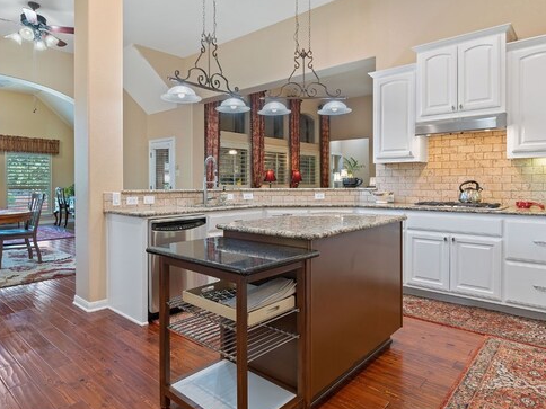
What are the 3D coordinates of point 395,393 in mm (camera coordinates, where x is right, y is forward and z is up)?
(658, 2121, -1031)

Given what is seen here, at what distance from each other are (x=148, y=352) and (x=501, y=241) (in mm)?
3010

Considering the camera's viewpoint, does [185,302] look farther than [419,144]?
No

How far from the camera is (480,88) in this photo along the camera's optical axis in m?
3.57

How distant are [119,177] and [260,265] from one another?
2.43m

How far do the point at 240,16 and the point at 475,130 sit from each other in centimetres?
344

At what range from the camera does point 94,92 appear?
3201 millimetres

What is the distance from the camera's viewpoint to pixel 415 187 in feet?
14.5

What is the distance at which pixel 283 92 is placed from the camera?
7841 millimetres

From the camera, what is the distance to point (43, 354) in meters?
2.41

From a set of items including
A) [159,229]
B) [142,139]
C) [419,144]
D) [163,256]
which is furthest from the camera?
[142,139]

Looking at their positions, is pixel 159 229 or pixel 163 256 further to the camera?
pixel 159 229

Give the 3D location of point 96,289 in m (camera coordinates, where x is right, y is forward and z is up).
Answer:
(-1.63, 3.31, -0.78)

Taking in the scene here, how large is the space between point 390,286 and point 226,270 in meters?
1.50

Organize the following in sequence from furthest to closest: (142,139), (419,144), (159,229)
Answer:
(142,139) → (419,144) → (159,229)

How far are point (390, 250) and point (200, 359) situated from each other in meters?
1.46

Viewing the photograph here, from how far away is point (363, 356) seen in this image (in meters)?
2.34

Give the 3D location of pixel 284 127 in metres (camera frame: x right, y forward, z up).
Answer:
(0.26, 8.87, 1.84)

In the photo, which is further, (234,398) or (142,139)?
(142,139)

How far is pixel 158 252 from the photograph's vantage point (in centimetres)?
179

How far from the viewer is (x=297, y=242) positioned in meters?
1.89

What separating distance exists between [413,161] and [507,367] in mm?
2277

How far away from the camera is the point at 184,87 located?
11.9ft
